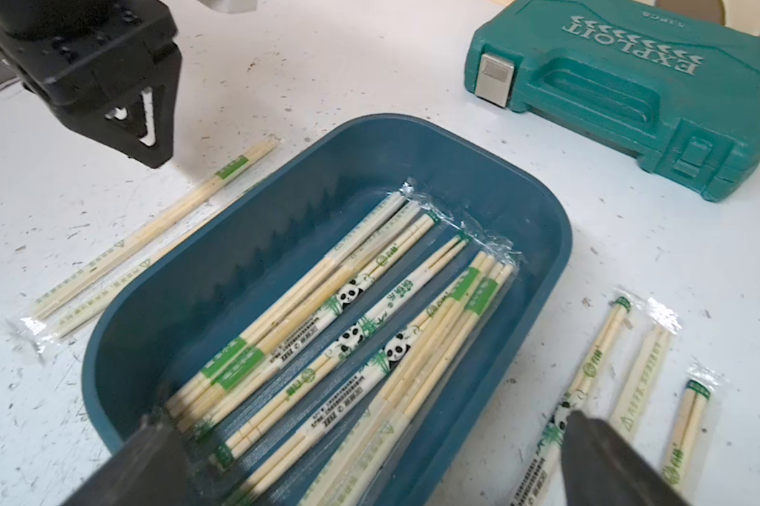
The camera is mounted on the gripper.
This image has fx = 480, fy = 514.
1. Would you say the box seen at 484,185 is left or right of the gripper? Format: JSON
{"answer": "right"}
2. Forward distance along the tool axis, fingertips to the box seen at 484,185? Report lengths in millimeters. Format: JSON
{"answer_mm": 230}
